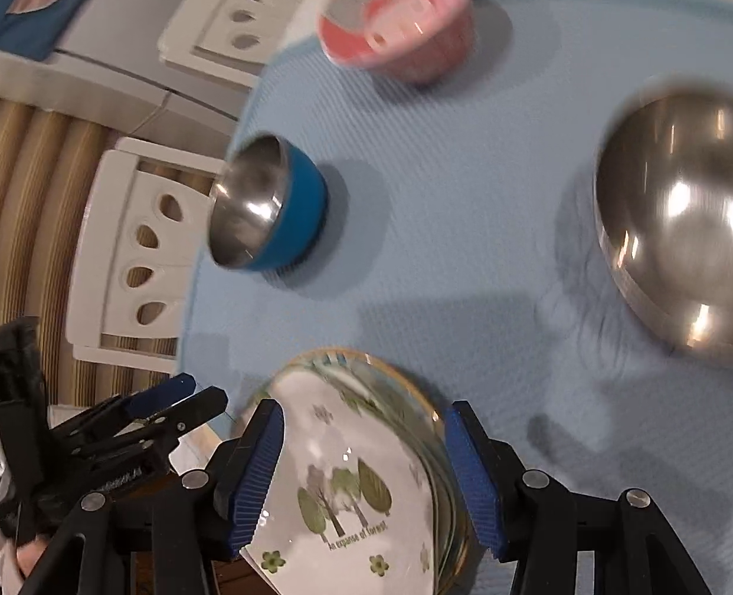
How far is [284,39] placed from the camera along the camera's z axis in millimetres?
422

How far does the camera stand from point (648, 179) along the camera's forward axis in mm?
126

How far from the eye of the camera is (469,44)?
21.3cm

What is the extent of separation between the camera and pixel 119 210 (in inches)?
16.51

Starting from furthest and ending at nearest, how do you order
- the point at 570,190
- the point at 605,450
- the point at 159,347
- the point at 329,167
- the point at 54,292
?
the point at 54,292
the point at 159,347
the point at 329,167
the point at 570,190
the point at 605,450

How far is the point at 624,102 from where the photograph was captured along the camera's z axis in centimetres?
15.3

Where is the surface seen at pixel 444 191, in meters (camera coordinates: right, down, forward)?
(0.051, -0.069, 0.226)

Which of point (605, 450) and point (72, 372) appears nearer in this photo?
point (605, 450)

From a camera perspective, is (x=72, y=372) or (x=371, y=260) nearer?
(x=371, y=260)

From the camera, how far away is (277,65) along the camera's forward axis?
39.3 centimetres

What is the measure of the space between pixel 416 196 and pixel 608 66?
0.552ft

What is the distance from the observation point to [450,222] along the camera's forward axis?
22.1cm

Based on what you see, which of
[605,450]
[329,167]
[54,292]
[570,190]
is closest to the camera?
[605,450]

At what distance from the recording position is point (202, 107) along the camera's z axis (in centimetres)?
82.9

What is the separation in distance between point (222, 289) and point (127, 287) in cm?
19.8

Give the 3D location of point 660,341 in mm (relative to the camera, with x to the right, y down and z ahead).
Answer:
(145, 21, 134)

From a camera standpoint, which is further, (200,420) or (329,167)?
(329,167)

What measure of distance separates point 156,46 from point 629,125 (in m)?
1.031

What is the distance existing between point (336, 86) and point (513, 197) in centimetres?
22.3

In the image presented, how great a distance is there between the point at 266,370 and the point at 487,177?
237 millimetres

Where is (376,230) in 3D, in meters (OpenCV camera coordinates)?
(0.007, -0.048, 0.256)

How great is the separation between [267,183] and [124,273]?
30.2cm

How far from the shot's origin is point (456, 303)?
211 millimetres
